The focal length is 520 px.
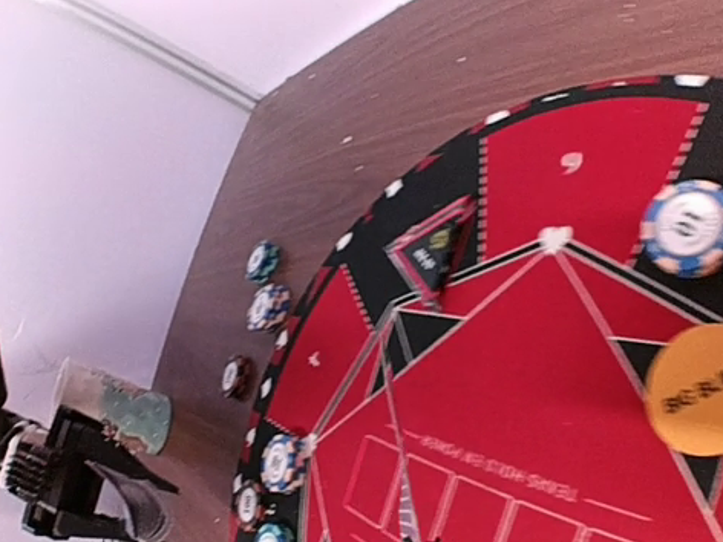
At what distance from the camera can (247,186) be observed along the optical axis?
0.658 metres

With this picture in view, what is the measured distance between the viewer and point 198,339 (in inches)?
23.25

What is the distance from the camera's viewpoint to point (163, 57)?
76.4 centimetres

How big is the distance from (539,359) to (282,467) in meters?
0.192

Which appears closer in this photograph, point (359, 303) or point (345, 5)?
point (359, 303)

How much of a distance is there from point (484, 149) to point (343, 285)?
0.140m

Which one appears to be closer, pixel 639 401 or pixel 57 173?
pixel 639 401

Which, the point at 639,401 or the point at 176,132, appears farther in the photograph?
the point at 176,132

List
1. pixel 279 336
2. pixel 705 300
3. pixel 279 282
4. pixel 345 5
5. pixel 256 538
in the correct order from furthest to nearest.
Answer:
pixel 345 5 → pixel 279 282 → pixel 279 336 → pixel 256 538 → pixel 705 300

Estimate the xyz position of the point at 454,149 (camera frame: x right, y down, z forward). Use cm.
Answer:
(6.0, -8.0, 33.0)

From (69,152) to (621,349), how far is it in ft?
2.519

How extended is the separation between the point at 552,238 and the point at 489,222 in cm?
4.5

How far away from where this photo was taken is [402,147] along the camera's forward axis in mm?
387

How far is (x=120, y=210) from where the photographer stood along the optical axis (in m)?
0.727

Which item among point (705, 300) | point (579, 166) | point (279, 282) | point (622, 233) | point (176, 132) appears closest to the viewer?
point (705, 300)

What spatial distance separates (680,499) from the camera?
0.478 feet

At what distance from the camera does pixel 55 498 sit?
0.303 metres

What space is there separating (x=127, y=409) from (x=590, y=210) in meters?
0.531

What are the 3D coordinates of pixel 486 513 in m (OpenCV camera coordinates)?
(0.054, 0.108, 0.209)

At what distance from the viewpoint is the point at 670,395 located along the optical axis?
0.162m

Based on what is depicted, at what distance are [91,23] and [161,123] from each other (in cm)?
21.3

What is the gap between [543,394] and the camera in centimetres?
21.2

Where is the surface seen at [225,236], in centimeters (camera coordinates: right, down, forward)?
(-17.3, -4.4, 64.8)
